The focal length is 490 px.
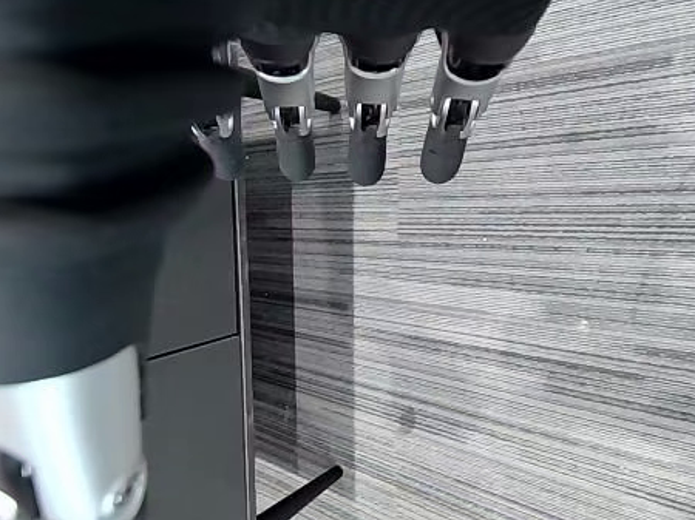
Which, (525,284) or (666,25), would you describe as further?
(525,284)

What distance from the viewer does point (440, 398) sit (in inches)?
29.80

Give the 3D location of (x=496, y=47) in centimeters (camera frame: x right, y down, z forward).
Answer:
(3.1, -4.5, 10.7)

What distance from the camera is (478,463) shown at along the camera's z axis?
0.726 m

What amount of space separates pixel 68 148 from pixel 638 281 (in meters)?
0.653

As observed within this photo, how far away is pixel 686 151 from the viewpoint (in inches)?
21.83

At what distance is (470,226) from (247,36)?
0.622 metres

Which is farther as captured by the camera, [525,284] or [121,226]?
[525,284]

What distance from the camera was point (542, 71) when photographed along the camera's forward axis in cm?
63.8

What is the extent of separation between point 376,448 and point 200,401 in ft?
1.257

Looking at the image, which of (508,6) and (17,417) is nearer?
(17,417)

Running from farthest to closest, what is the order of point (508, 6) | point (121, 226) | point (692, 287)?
point (692, 287)
point (508, 6)
point (121, 226)

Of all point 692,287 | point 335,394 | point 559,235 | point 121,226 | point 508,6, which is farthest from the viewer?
point 335,394

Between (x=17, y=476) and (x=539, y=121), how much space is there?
679 mm

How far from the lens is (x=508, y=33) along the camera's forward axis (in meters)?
0.093

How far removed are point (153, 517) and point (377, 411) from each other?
15.90 inches

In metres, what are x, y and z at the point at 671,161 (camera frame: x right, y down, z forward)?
(0.356, -0.108, 0.563)

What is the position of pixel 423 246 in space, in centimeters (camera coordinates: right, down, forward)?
(11.7, -2.1, 75.7)

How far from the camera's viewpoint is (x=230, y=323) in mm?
612

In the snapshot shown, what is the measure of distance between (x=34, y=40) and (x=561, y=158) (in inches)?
26.12

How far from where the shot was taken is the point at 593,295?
61.6 cm

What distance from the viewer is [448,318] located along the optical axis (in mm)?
738

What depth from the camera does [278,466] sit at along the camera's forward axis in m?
1.017
